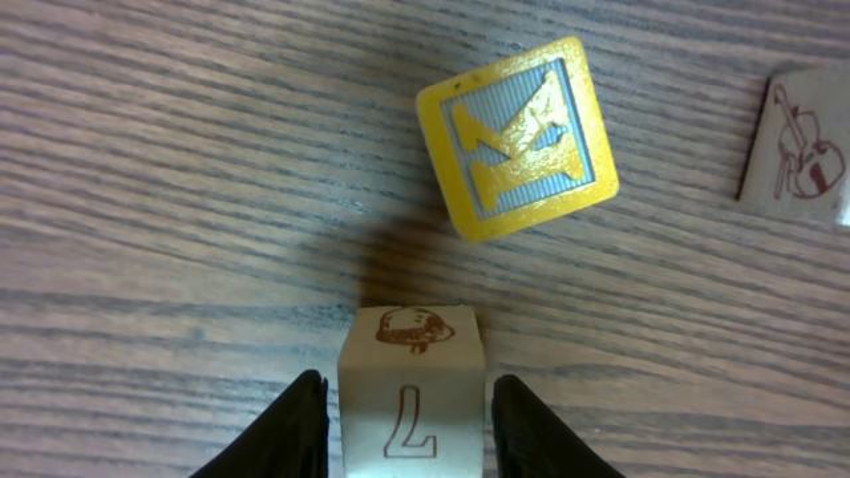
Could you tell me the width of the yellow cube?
about 3.0 centimetres
